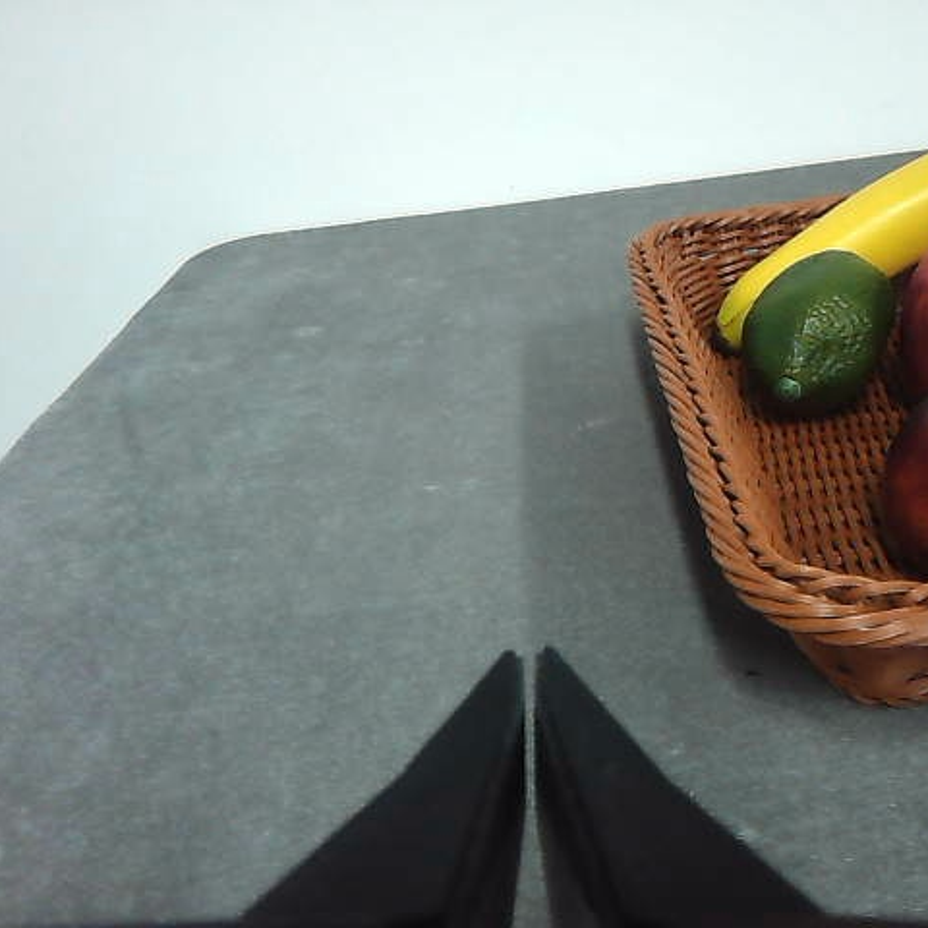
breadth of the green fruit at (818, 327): 5.3 cm
